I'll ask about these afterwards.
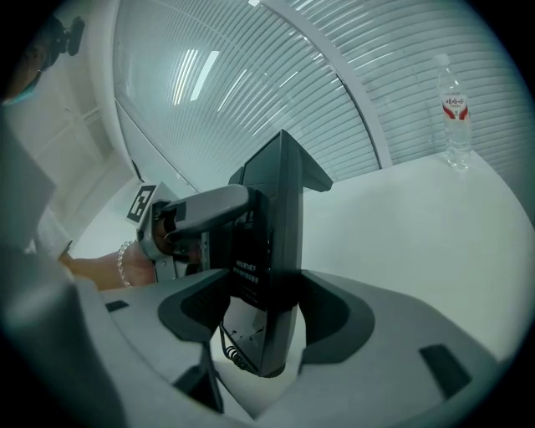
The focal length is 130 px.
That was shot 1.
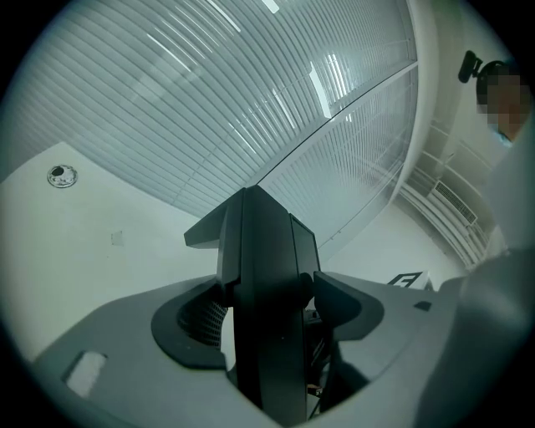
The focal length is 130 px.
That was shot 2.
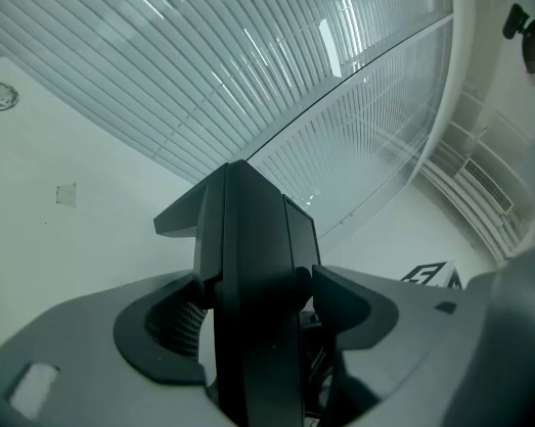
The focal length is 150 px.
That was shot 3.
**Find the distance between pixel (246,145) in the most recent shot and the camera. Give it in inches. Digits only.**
13.6

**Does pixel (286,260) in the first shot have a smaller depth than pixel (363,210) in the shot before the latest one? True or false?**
True.

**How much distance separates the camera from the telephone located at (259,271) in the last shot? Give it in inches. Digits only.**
3.8

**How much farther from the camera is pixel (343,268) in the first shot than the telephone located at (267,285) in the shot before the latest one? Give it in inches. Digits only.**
4.7

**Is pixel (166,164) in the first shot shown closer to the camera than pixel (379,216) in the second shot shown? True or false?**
True.

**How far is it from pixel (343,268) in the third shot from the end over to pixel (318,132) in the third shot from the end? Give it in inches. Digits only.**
14.2

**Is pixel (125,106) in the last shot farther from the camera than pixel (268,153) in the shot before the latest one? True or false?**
False.

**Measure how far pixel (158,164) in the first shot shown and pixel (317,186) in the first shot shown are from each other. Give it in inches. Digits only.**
52.5

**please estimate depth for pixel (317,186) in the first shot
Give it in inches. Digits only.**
6.2

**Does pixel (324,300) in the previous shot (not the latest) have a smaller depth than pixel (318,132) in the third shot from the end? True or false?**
True.

